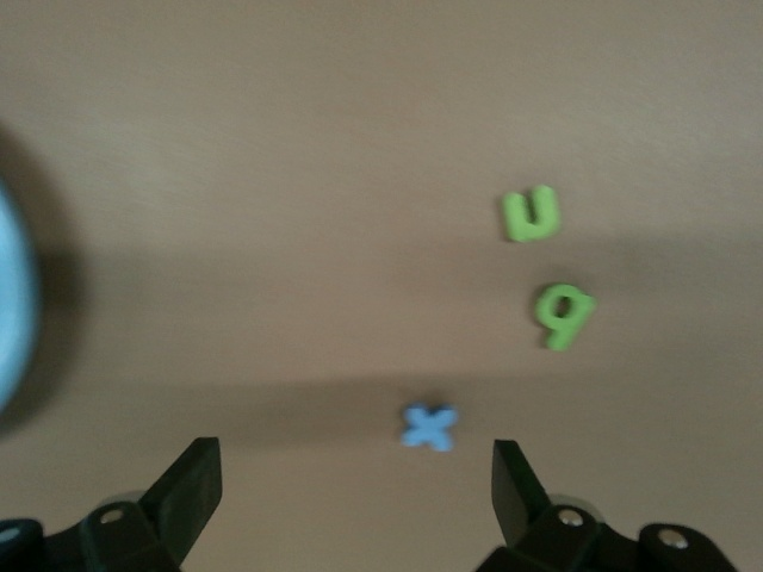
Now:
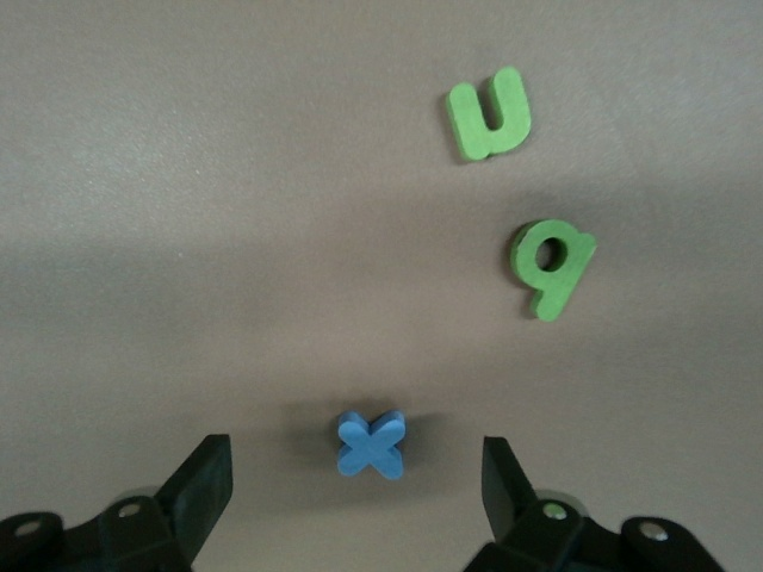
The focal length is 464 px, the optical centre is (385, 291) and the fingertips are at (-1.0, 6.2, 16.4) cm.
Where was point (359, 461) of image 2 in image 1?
[418, 437]
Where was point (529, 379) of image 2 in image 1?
[542, 389]
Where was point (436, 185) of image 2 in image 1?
[489, 253]
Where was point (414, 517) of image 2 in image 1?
[452, 481]
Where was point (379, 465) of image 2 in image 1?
[432, 440]
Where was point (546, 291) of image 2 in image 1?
[558, 331]
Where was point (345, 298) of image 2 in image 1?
[417, 322]
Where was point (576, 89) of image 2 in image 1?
[590, 204]
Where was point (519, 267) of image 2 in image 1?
[540, 313]
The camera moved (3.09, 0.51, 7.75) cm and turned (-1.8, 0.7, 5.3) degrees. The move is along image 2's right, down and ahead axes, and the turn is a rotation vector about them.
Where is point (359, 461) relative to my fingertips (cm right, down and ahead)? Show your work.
Same point in image 1: (418, 437)
Lens distortion: small
Without the rotation = (418, 437) rotated by (1.8, -0.7, -5.3) degrees = (425, 418)
Disparity in x = 425 - 359 = 66 px
Pixels from centre = 425 - 385 = 40 px
Depth = (focal length * move right - pixels from centre * move ahead) / disparity = (464 * 3.09 - 40 * 7.75) / 66 = (1433.76 - 310) / 66 = 1123.76 / 66 = 17.0 cm
Right of the camera = (x - centre x) * depth / focal length = (359 - 385) * 17.0 / 464 = -1.0 cm
Down from the camera = (y - centre y) * depth / focal length = (461 - 291) * 17.0 / 464 = 6.2 cm
From the fingertips = (right, down, depth) - fingertips = (-1.0, 6.2, 17.0) - (-1.0, 6.2, 16.4) = (0.0, 0.0, 0.6) cm
Between the fingers? maybe
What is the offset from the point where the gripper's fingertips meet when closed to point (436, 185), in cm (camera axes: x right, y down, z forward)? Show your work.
Same point in image 1: (489, 253)
Lens distortion: small
Without the rotation = (489, 253) rotated by (1.8, -0.7, -5.3) degrees = (479, 229)
Disparity in y = 229 - 185 = 44 px
Pixels from centre = 229 - 291 = -62 px
Depth = (focal length * move down - pixels from centre * move ahead) / disparity = (464 * 0.51 - (-62) * 7.75) / 44 = (236.64 - (-480.5)) / 44 = 717.14 / 44 = 16.3 cm
Right of the camera = (x - centre x) * depth / focal length = (436 - 385) * 16.3 / 464 = 1.8 cm
Down from the camera = (y - centre y) * depth / focal length = (185 - 291) * 16.3 / 464 = -3.7 cm
From the fingertips = (right, down, depth) - fingertips = (1.8, -3.7, 16.3) - (-1.0, 6.2, 16.4) = (2.8, -9.9, -0.1) cm
Between the fingers? no
